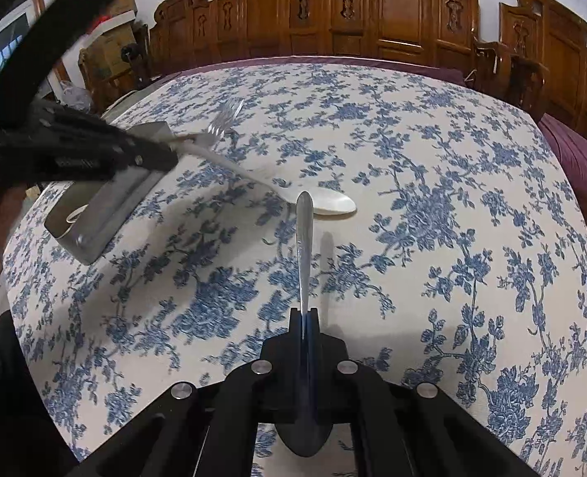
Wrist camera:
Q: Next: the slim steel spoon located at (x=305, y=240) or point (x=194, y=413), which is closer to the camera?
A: point (x=194, y=413)
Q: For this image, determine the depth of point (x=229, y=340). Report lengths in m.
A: approximately 0.161 m
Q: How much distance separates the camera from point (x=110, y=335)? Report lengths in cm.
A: approximately 17.2 cm
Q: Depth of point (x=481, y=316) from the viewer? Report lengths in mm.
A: approximately 140 mm
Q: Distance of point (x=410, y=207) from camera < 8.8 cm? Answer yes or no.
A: no
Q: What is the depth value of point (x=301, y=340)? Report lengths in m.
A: approximately 0.096 m
